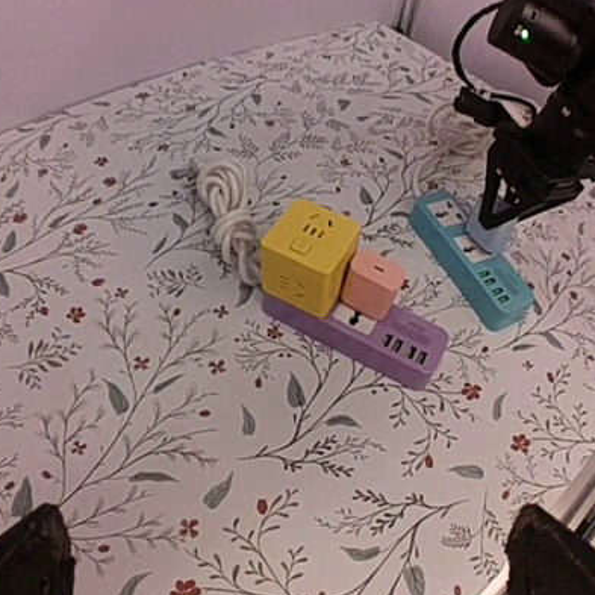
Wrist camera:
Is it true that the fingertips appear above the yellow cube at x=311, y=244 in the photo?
No.
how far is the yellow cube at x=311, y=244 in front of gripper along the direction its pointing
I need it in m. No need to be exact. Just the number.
0.29
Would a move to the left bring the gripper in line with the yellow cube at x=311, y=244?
No.
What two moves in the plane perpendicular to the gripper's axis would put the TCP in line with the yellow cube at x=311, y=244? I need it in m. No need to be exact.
0.02 to the right, then 0.05 down
